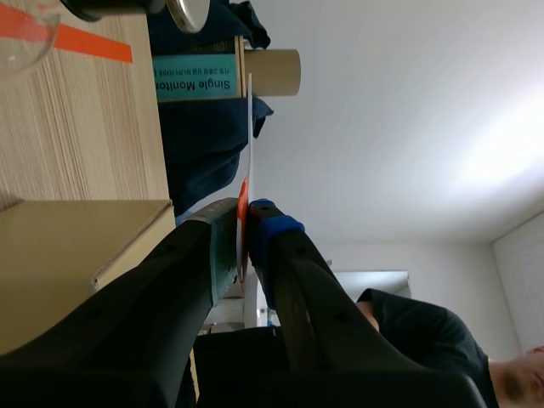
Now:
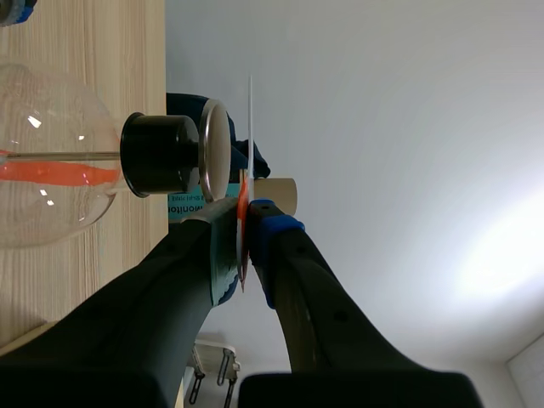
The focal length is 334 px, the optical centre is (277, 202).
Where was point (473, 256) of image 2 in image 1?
[480, 143]
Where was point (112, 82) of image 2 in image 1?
out of view
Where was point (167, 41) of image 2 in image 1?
out of view
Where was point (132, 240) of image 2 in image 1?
[114, 115]
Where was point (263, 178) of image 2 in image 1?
[262, 49]
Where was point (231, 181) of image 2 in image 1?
[225, 51]
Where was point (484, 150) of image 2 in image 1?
[520, 17]
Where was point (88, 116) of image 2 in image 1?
out of view
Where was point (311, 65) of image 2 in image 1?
out of view
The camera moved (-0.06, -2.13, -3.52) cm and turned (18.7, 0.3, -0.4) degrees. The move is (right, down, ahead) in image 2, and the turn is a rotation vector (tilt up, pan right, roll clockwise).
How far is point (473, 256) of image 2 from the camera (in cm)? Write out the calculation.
Match in image 1: (480, 143)
Lens distortion: small
With the camera's turn undone = (480, 143) rotated by (-18.7, -0.3, 0.4) degrees = (477, 254)
Parallax in x = 477 - 473 = 4 px, too small to triangulate
Estimated depth: about 146.0 cm
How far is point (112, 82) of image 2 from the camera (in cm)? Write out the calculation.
Match in image 1: out of view, so can't triangulate
Estimated depth: about 35.3 cm
